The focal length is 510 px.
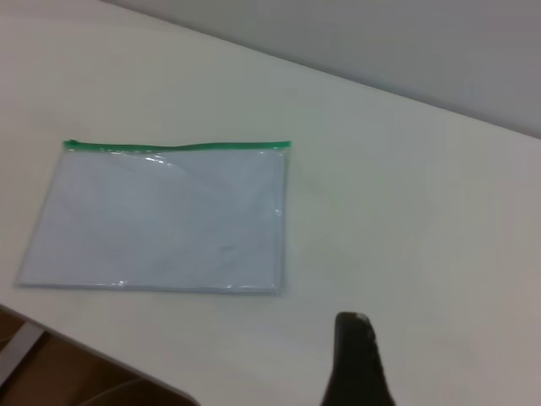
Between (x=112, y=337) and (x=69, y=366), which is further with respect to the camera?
(x=69, y=366)

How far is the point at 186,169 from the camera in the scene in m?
0.699

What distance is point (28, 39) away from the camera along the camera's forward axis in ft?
2.770

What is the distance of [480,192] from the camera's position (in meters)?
0.695

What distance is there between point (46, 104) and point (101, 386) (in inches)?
33.21

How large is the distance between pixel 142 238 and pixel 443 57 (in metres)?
0.496

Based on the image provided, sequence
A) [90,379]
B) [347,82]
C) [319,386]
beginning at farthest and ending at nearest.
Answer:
[90,379] → [347,82] → [319,386]

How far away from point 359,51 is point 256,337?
48.0 cm

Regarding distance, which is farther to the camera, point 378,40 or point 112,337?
point 378,40

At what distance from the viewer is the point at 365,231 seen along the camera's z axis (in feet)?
2.129

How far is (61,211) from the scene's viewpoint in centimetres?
65.2

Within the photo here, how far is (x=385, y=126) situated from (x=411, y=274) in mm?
246

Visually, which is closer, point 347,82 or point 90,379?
point 347,82

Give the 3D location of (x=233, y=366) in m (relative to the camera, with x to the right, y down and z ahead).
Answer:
(-0.034, 0.168, 0.541)

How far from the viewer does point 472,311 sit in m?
0.592

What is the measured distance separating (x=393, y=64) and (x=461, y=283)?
0.362 m

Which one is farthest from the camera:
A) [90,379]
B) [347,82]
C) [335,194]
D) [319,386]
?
[90,379]

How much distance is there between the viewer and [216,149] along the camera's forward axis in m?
0.721

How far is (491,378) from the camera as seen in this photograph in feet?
1.799

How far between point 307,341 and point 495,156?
396 mm

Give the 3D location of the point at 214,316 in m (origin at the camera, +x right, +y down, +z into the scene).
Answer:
(-0.057, 0.122, 0.573)

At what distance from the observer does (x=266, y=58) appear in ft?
2.767

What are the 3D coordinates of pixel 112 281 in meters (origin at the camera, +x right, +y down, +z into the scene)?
(-0.177, 0.086, 0.598)
